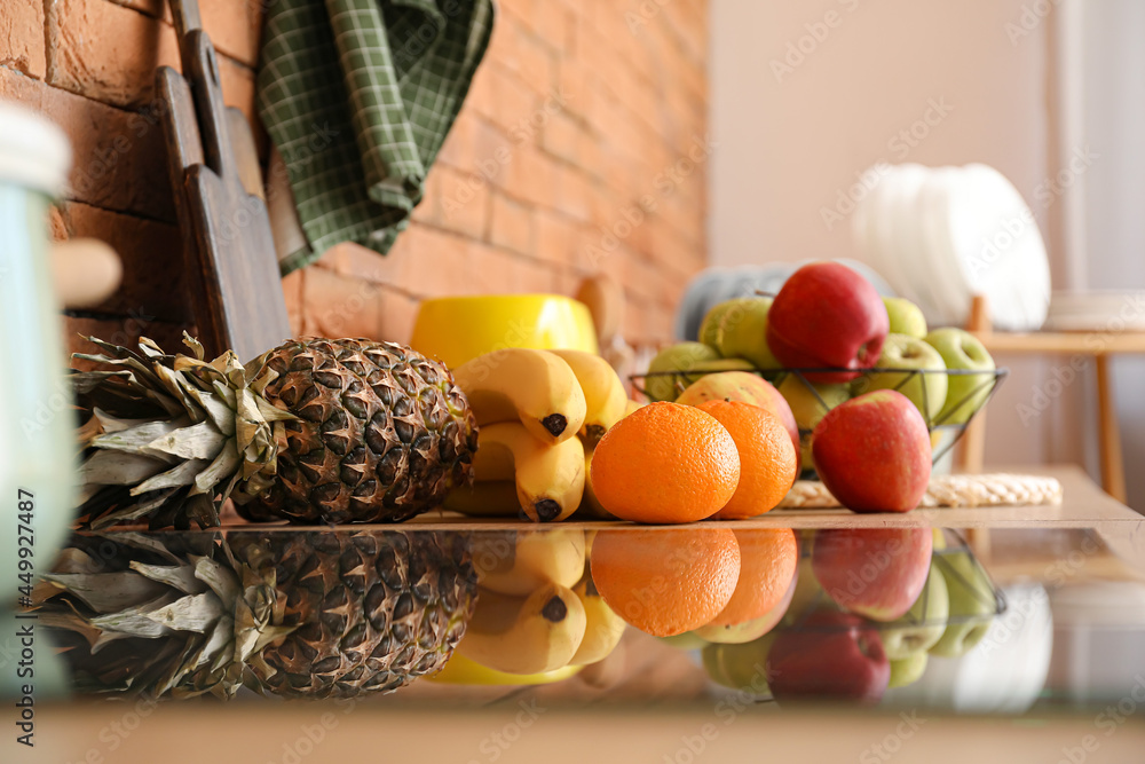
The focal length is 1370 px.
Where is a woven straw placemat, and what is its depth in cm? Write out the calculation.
Pixel: (947, 491)
Edge pixels: (784, 496), (1059, 489)
Size in pixels = sqrt((1059 - 784)**2 + (496 - 489)**2) = 275 px
True size ~ 19.3 cm
Distance = focal length * true size / size in pixels = 1370 * 19.3 / 275 = 96.1 cm
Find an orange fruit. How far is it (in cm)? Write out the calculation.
Pixel: (665, 465)
Edge pixels: (592, 473), (739, 457)
Size in pixels = sqrt((739 - 592)**2 + (473 - 457)**2) = 148 px
True size ~ 8.6 cm
Distance = focal length * true size / size in pixels = 1370 * 8.6 / 148 = 79.6 cm
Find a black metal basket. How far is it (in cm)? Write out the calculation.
Pixel: (859, 387)
Edge pixels: (629, 377), (989, 398)
Size in pixels = sqrt((989 - 629)**2 + (398 - 377)**2) = 361 px
True size ~ 26.3 cm
Distance = focal length * true size / size in pixels = 1370 * 26.3 / 361 = 99.8 cm
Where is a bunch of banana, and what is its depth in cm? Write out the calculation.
Pixel: (535, 428)
Edge pixels: (496, 516), (571, 351)
Size in pixels = sqrt((571 - 496)**2 + (516 - 351)**2) = 181 px
True size ~ 11.6 cm
Distance = focal length * true size / size in pixels = 1370 * 11.6 / 181 = 87.8 cm
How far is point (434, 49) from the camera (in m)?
1.134
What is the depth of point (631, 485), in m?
0.803
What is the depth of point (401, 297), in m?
1.264
